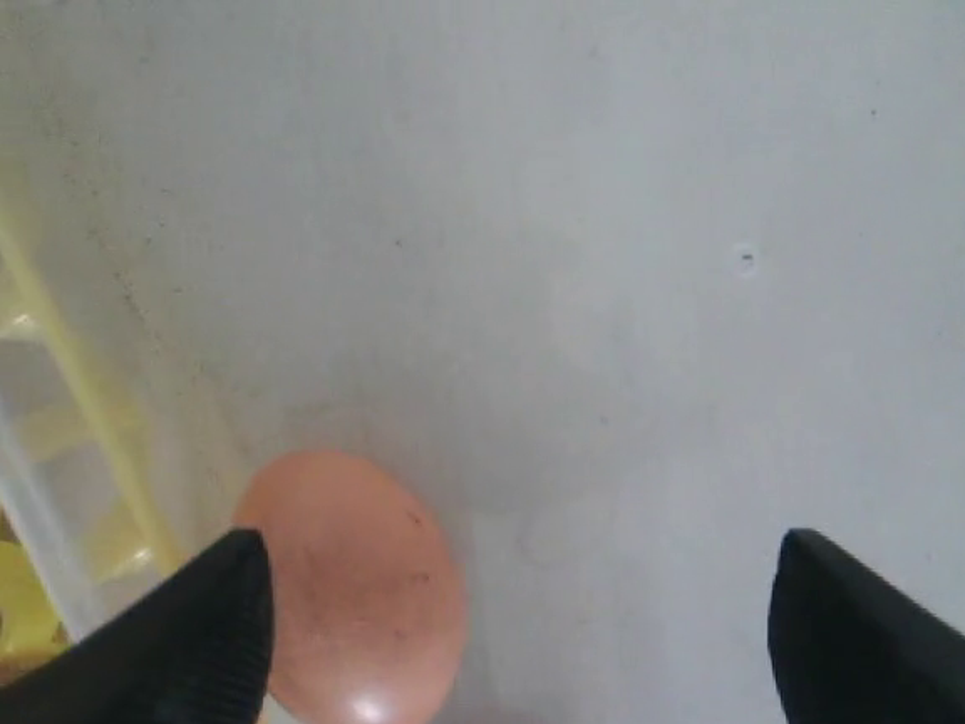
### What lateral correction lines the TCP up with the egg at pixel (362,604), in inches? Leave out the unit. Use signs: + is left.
1.1

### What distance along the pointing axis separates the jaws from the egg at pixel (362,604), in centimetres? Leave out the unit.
1.5

